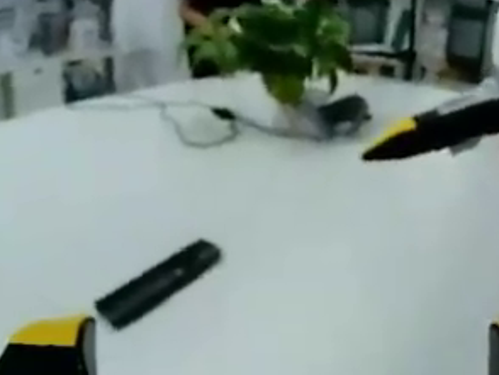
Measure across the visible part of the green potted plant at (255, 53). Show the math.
True span ≈ 34.6 cm
Opposite edges: (191, 56), (349, 50)
Span in pixels = sqrt((349 - 191)^2 + (56 - 50)^2) = 158 px
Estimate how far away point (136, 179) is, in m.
0.545
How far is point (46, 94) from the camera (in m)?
2.259
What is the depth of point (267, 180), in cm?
57.6
